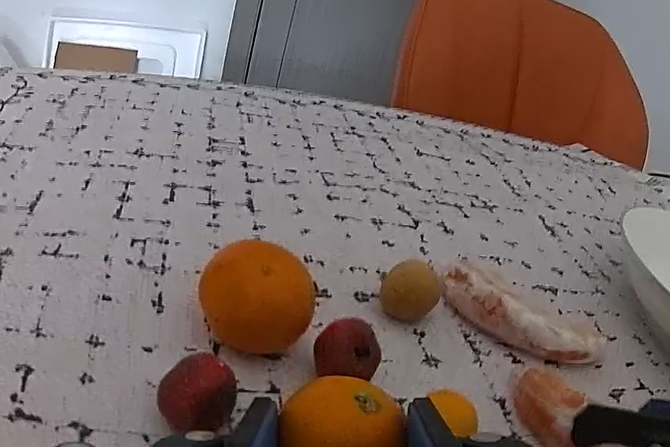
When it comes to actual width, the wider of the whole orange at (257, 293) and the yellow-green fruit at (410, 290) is the whole orange.
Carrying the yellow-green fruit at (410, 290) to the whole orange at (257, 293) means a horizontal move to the left in the frame.
